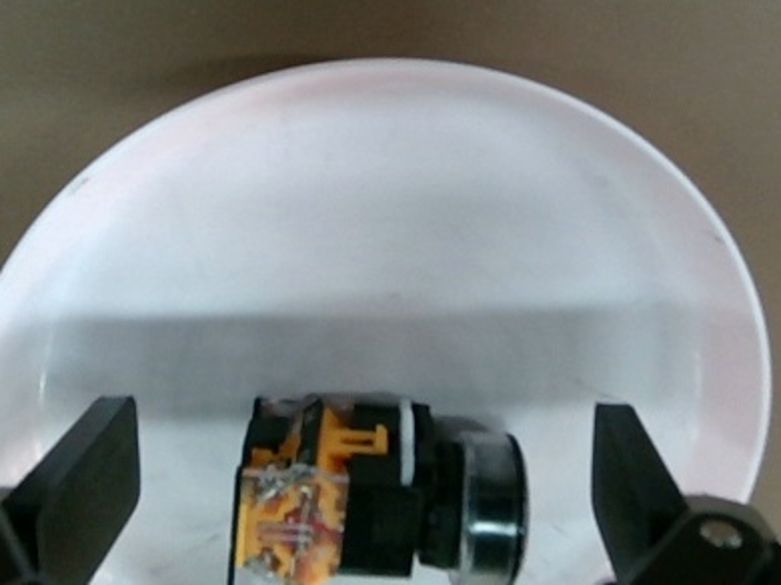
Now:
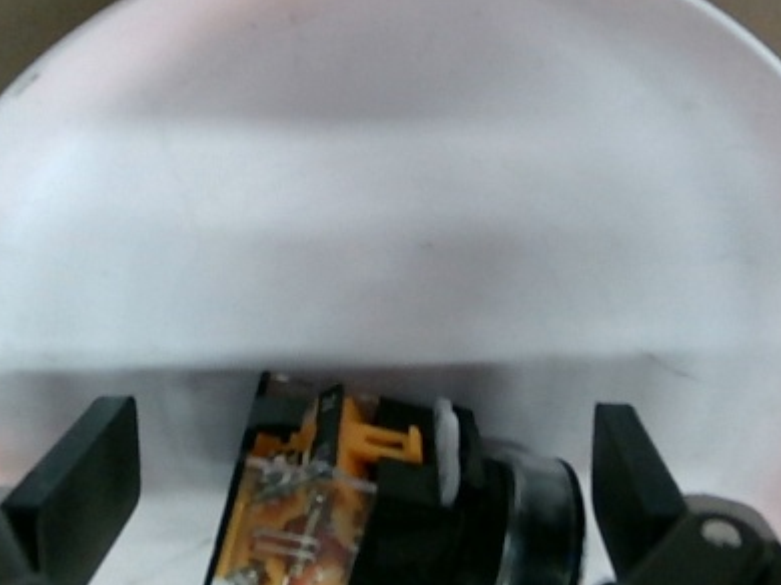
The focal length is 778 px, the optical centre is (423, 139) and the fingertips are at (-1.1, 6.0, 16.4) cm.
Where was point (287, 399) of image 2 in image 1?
[276, 418]
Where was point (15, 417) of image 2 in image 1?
[57, 411]
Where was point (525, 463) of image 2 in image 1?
[475, 440]
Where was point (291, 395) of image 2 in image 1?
[279, 414]
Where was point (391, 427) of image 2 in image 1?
[362, 428]
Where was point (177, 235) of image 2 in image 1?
[191, 289]
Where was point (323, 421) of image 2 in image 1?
[305, 431]
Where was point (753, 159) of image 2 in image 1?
[652, 221]
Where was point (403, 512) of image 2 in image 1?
[381, 497]
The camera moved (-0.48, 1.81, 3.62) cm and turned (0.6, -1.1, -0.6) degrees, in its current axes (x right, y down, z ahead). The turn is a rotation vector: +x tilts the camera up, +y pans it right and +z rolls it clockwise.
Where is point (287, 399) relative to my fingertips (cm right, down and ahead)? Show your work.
Match in image 1: (276, 418)
Lens distortion: small
Without the rotation = (276, 418) rotated by (-0.6, 1.1, 0.6) degrees = (288, 425)
Shift in y = 425 - 399 = 26 px
Pixels from centre = 425 - 139 = 286 px
Depth = (focal length × move down - pixels from centre × move ahead) / shift = (778 × 1.81 - 286 × 3.62) / 26 = (1408.18 - 1035.32) / 26 = 372.86 / 26 = 14.3 cm
Right of the camera = (x - centre x) × depth / focal length = (287 - 423) × 14.3 / 778 = -2.5 cm
Down from the camera = (y - centre y) × depth / focal length = (399 - 139) × 14.3 / 778 = 4.8 cm
Offset = (right, down, depth) - fingertips = (-2.5, 4.8, 14.3) - (-1.1, 6.0, 16.4) = (-1.4, -1.2, -2.1) cm
Between the fingers? maybe
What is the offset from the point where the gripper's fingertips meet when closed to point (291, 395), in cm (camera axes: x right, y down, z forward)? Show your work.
Match in image 1: (279, 414)
Lens distortion: small
Without the rotation = (279, 414) rotated by (-0.6, 1.1, 0.6) degrees = (291, 421)
Shift in y = 421 - 395 = 26 px
Pixels from centre = 421 - 139 = 282 px
Depth = (focal length × move down - pixels from centre × move ahead) / shift = (778 × 1.81 - 282 × 3.62) / 26 = (1408.18 - 1020.84) / 26 = 387.34 / 26 = 14.9 cm
Right of the camera = (x - centre x) × depth / focal length = (291 - 423) × 14.9 / 778 = -2.5 cm
Down from the camera = (y - centre y) × depth / focal length = (395 - 139) × 14.9 / 778 = 4.9 cm
Offset = (right, down, depth) - fingertips = (-2.5, 4.9, 14.9) - (-1.1, 6.0, 16.4) = (-1.4, -1.1, -1.5) cm
Between the fingers? maybe
